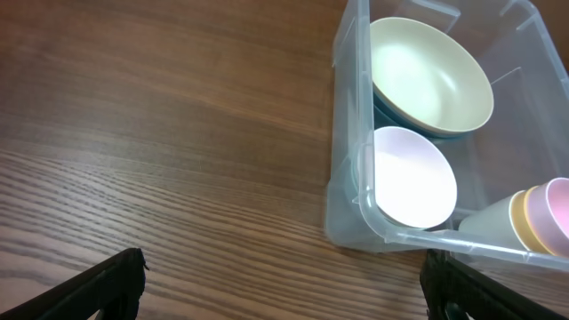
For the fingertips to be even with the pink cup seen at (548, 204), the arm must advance 14.9 cm.
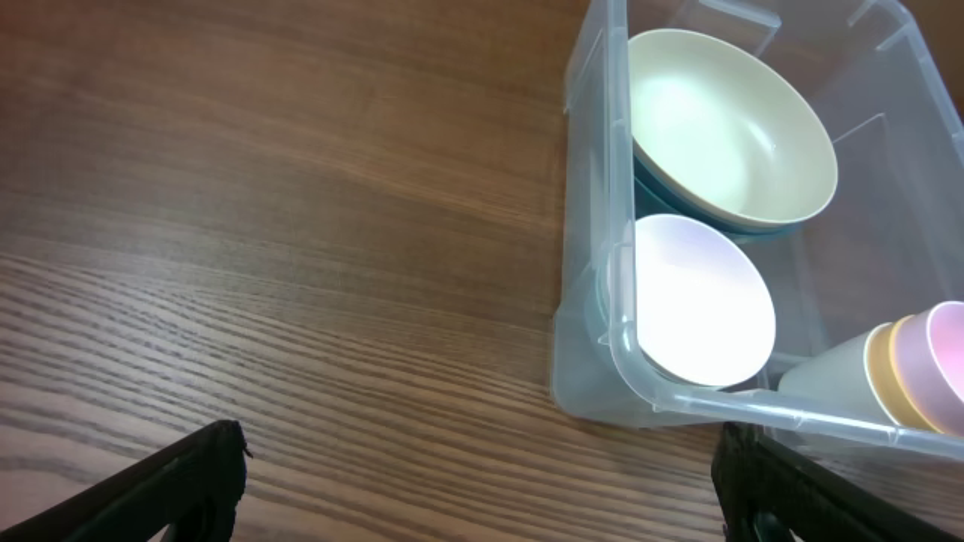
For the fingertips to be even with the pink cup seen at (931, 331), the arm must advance 15.7 cm.
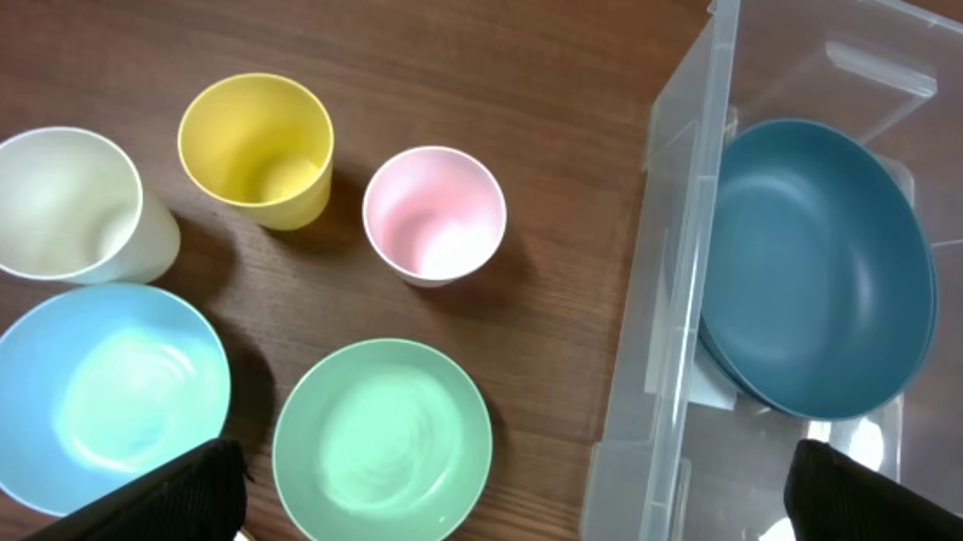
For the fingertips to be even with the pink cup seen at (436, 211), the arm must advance 29.1 cm.
